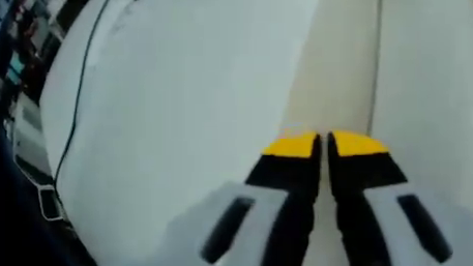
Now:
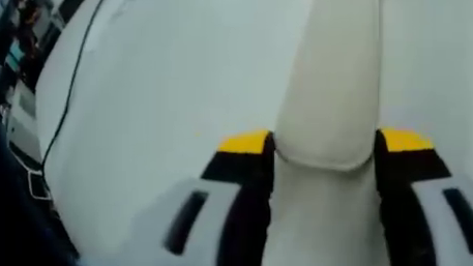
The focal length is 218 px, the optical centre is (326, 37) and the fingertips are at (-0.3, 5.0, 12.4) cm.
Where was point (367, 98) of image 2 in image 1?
[363, 108]
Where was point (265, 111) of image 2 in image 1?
[267, 123]
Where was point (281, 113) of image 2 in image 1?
[282, 124]
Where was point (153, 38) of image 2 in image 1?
[155, 53]
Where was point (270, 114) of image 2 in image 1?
[272, 125]
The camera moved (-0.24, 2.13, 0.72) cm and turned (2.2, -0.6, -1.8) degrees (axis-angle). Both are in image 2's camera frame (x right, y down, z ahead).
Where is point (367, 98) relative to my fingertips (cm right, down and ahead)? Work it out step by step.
Match in image 1: (363, 108)
Lens distortion: too large to triangulate
Depth ≈ 13.2 cm
Right of the camera ≈ 2.6 cm
Down from the camera ≈ 3.9 cm
Offset = (right, down, depth) - fingertips = (2.6, 3.9, 13.2) - (-0.3, 5.0, 12.4) = (2.9, -1.1, 0.8) cm
Between the fingers? maybe
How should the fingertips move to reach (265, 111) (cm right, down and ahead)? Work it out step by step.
Match in image 1: (267, 123)
Lens distortion: too large to triangulate
Depth ≈ 14.9 cm
Right of the camera ≈ -4.5 cm
Down from the camera ≈ 5.4 cm
Offset = (right, down, depth) - fingertips = (-4.5, 5.4, 14.9) - (-0.3, 5.0, 12.4) = (-4.2, 0.4, 2.5) cm
Between the fingers? no
